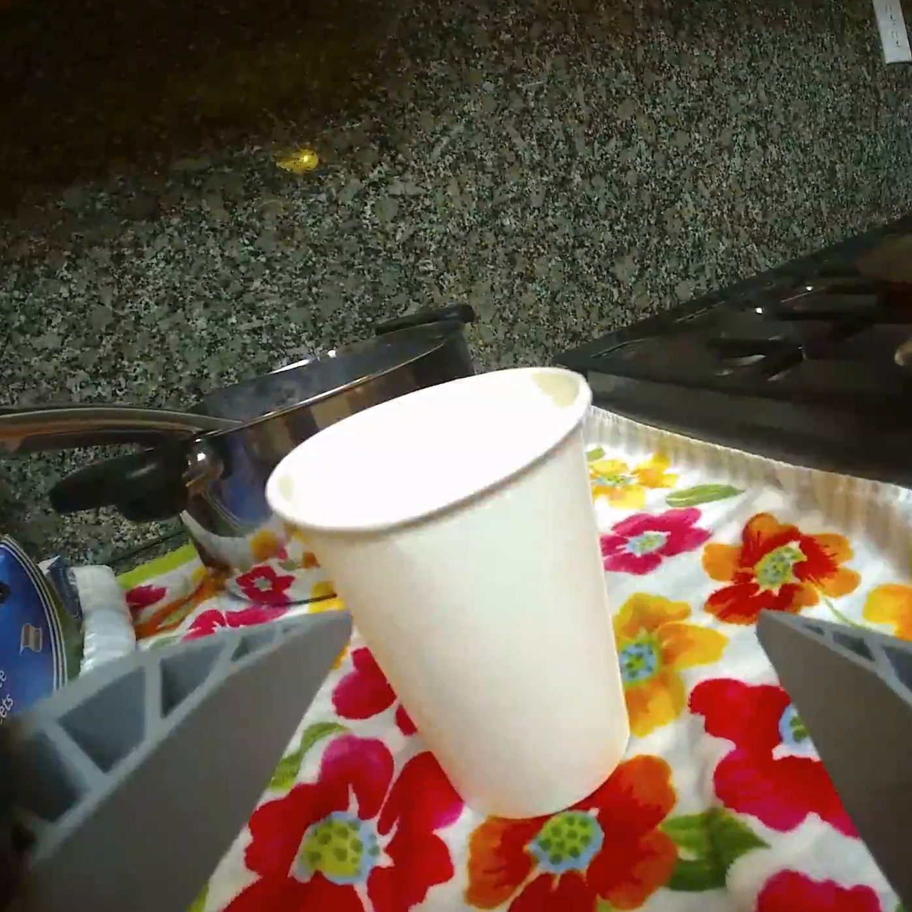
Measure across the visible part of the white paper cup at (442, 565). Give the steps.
Actual size ≈ 12.1 cm
Edge pixels: (422, 390), (470, 803)
Size in the image = √((470 − 422)² + (803 − 390)²) = 416 px
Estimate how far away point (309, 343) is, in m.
0.545
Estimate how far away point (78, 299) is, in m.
0.455
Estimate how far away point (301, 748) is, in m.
0.216
